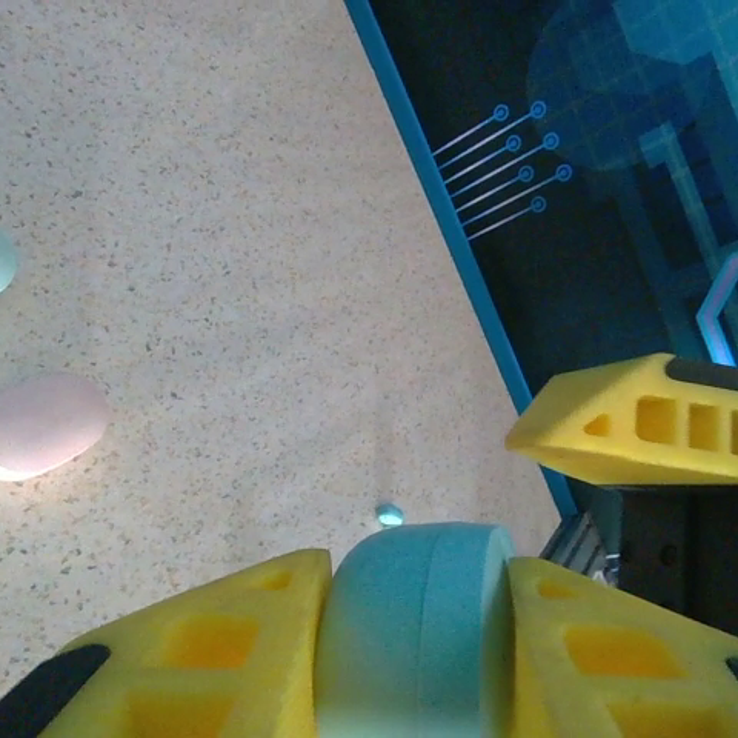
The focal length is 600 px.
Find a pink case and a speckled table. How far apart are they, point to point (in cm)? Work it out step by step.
Pink case: at (40, 423), depth ≈ 27.0 cm
Speckled table: at (222, 229), depth ≈ 42.2 cm
Gap in the image plane ≈ 12.8 cm
Depth gap = 42.2 - 27.0 = 15.2 cm
Straight-line distance = √(gap in the image plane² + depth gap²) = √(12.8² + 15.2²) = 19.9 cm
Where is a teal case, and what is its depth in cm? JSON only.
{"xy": [415, 652], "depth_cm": 7.3}
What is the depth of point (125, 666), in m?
0.06
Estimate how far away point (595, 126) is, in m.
0.62
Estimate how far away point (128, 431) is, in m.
0.33
